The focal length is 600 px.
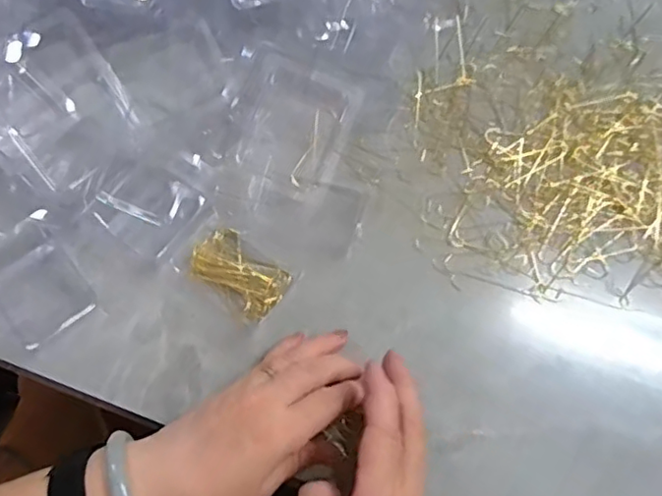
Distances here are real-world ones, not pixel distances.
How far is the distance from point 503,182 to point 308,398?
23.0 cm

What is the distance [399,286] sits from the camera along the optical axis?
0.427 m

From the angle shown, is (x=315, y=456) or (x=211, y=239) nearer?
(x=315, y=456)

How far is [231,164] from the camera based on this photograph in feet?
1.452

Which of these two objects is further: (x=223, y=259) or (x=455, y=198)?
(x=455, y=198)

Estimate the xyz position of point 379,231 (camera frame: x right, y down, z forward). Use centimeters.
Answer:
(3.2, -1.1, 44.2)

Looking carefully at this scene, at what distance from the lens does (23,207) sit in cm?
40.4

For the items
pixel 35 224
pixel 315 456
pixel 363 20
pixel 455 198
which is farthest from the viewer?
pixel 363 20

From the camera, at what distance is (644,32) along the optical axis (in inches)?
21.83

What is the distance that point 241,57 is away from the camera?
47.7cm

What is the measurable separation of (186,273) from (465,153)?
0.231m

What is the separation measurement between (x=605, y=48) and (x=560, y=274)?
0.707ft

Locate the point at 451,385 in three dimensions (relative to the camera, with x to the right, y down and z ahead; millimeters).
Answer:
(76, 91, 403)

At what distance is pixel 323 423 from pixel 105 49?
0.320 metres

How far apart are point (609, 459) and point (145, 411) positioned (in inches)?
11.73

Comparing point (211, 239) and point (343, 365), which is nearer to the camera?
point (343, 365)

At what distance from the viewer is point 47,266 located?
1.312ft

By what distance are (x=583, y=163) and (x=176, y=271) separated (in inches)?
12.31

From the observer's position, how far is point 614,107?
0.512 meters

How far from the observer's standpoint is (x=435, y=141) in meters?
0.480

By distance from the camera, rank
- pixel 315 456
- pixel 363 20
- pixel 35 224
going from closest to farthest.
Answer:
pixel 315 456 → pixel 35 224 → pixel 363 20

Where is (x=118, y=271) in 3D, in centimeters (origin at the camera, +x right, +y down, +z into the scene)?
(-15.2, 1.7, 40.4)

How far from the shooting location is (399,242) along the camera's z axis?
440 mm
